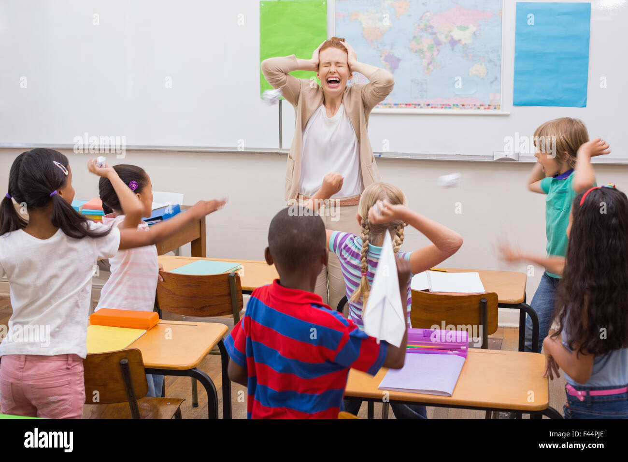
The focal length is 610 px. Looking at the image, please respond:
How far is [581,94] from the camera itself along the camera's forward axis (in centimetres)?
365

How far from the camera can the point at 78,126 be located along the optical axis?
4.52 m

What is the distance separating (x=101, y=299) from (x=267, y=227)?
201 centimetres

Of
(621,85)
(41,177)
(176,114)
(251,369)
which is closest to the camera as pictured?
(251,369)

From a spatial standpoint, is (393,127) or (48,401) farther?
(393,127)

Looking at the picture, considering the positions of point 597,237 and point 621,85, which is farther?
point 621,85

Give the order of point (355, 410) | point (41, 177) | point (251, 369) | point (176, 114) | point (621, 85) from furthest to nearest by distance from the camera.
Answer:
1. point (176, 114)
2. point (621, 85)
3. point (355, 410)
4. point (41, 177)
5. point (251, 369)

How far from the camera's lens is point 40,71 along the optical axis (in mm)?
4535

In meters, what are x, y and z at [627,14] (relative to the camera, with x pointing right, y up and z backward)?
(1.83, 1.26, -3.54)

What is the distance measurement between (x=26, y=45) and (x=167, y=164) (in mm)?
1413

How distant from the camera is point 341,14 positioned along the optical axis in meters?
3.88

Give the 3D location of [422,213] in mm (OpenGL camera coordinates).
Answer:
(730, 118, -4055)

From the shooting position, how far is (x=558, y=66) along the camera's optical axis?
144 inches

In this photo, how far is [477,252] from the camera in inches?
158

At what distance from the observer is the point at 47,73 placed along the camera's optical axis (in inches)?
178

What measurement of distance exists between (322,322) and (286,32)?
3125mm

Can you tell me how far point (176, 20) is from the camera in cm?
419

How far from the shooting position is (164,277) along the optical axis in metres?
2.55

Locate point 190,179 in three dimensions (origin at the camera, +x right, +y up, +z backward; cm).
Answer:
(-89, 37, -439)

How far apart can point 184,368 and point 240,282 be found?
0.78 metres

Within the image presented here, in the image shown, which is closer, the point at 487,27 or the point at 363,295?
the point at 363,295

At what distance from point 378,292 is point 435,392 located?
0.59 m

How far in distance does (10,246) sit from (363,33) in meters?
2.84
